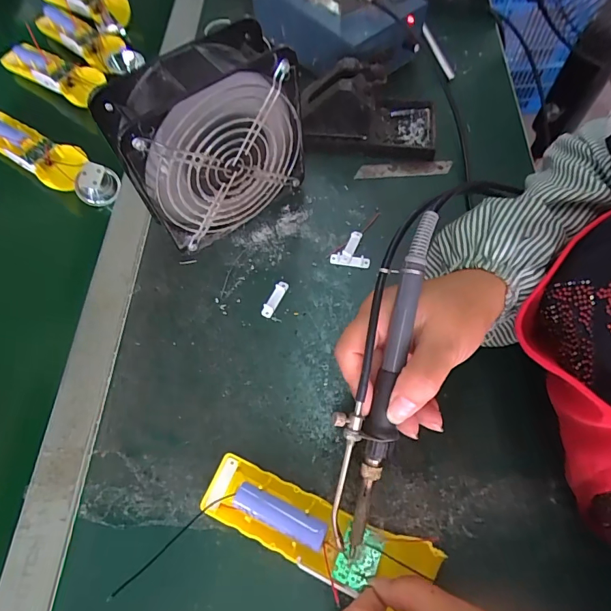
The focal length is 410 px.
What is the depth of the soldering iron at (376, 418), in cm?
24.0
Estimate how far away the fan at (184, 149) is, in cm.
35.7
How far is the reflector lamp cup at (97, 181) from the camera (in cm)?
43.4
